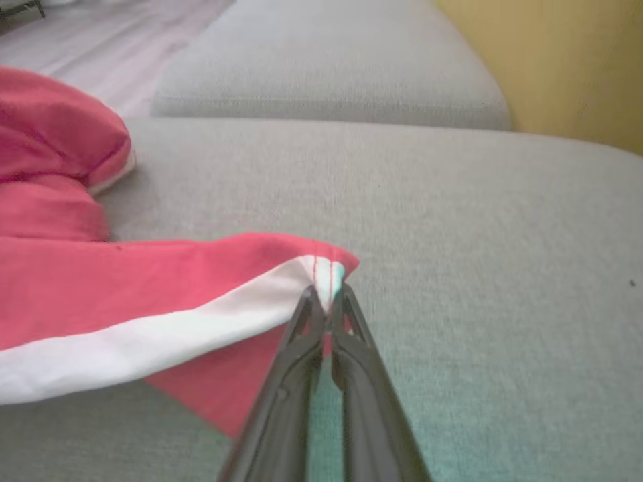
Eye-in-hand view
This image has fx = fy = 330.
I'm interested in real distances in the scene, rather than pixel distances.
Euclidean point column 65, row 255–point column 322, row 33:
57.4 cm.
point column 324, row 212 to point column 410, row 189 dist:
7.0 cm.
point column 322, row 33 distance from viewpoint:
57.6 cm.
